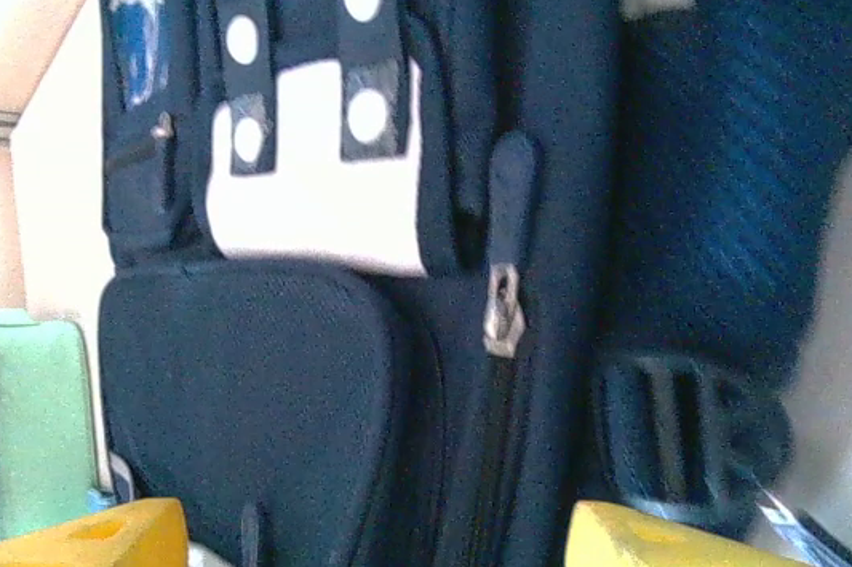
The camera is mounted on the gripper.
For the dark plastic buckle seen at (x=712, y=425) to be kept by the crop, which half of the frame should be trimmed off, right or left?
left
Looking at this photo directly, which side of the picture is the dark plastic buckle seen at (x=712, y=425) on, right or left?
right
